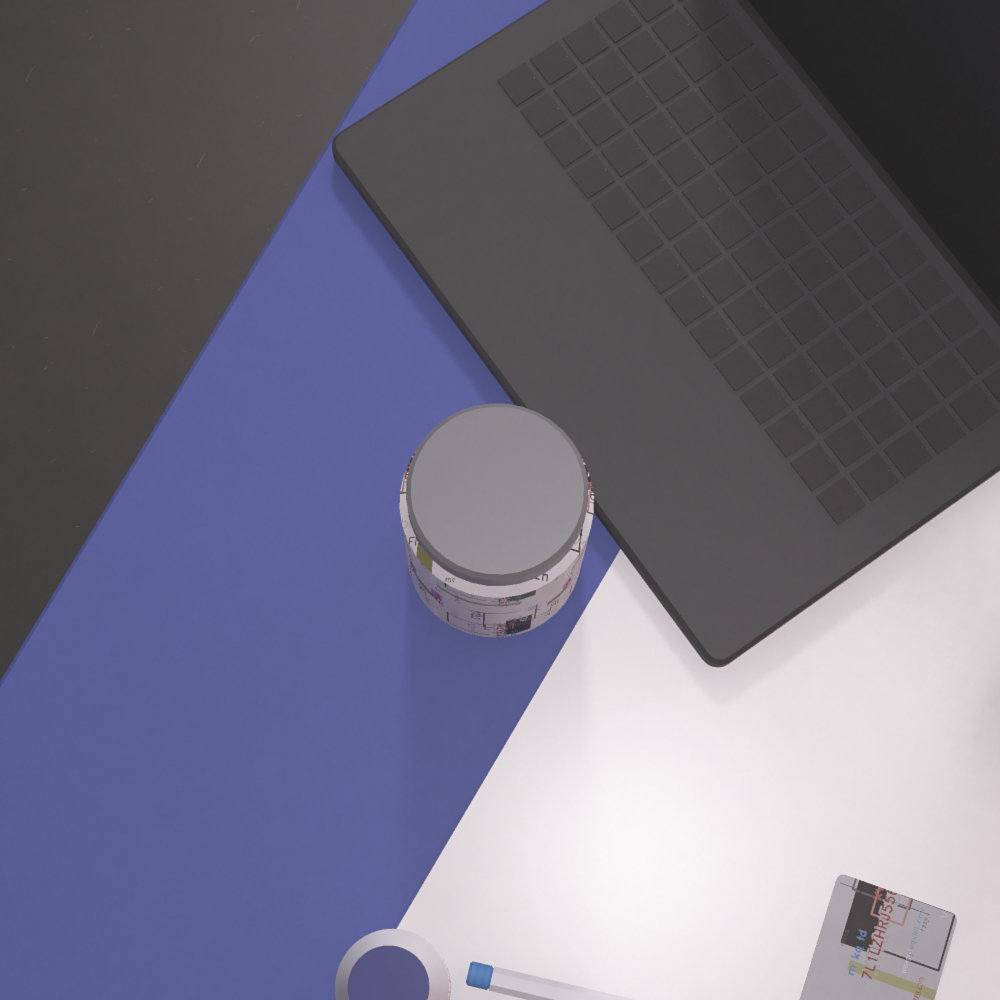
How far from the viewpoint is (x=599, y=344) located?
87.7 cm

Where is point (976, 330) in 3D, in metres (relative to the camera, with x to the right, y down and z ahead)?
(0.218, -0.077, 0.881)

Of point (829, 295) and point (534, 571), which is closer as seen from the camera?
point (534, 571)

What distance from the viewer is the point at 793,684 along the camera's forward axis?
2.796 feet

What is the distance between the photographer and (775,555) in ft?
2.803

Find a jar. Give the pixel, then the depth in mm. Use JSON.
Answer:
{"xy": [496, 519], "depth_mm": 752}

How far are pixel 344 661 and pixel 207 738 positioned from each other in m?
0.068

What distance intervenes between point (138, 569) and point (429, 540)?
177 millimetres

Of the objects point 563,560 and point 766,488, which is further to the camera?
point 766,488

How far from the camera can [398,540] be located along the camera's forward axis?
0.868 m

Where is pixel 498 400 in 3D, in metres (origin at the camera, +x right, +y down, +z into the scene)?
(-0.001, -0.046, 0.885)

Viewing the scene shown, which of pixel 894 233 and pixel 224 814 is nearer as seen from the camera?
pixel 224 814

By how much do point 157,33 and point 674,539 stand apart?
1.162m

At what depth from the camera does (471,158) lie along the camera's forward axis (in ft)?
2.950

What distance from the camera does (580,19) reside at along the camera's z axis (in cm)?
91.7

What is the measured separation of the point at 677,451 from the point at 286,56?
1.089m

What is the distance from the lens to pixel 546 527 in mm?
751

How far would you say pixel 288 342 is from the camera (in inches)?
35.05
